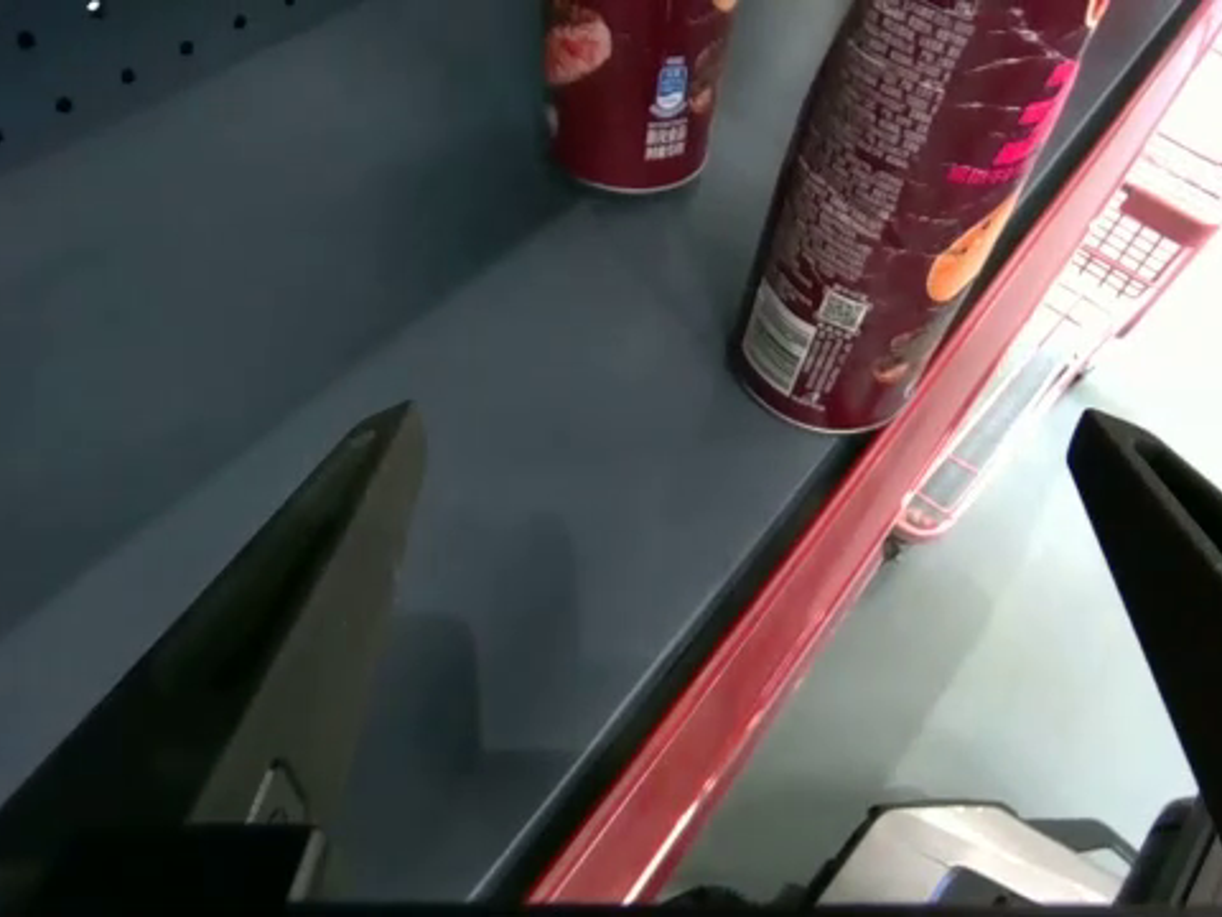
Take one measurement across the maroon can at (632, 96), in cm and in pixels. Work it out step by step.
Physical size ≈ 5.9 cm
Edges: (551, 96), (714, 96)
Size in pixels = 714 - 551 = 163 px
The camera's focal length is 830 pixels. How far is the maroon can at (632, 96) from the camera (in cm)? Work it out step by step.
Distance from the camera = focal length * physical size / size in pixels = 830 * 5.9 / 163 = 30.0 cm
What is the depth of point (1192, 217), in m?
0.711
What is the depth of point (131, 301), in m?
0.274
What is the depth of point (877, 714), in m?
1.201
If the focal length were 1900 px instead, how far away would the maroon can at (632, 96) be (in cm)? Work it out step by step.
Distance from the camera = focal length * physical size / size in pixels = 1900 * 5.9 / 163 = 68.8 cm
